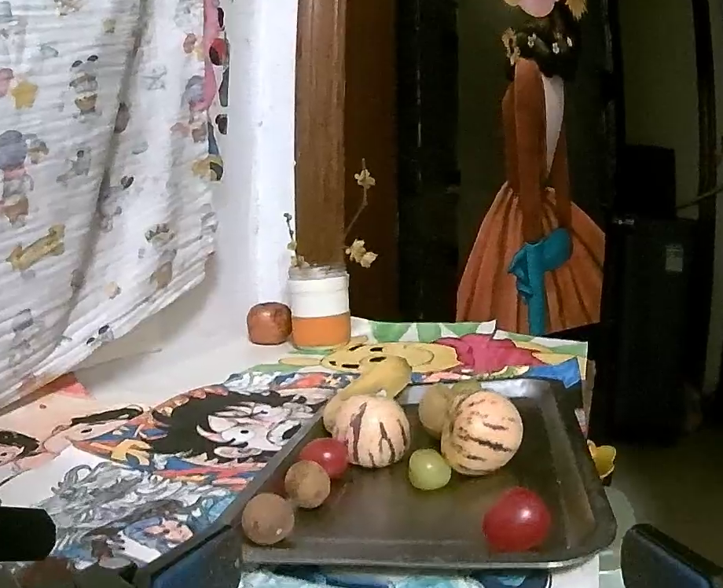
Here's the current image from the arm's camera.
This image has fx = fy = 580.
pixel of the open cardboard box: Open cardboard box not found.
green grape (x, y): (430,468)
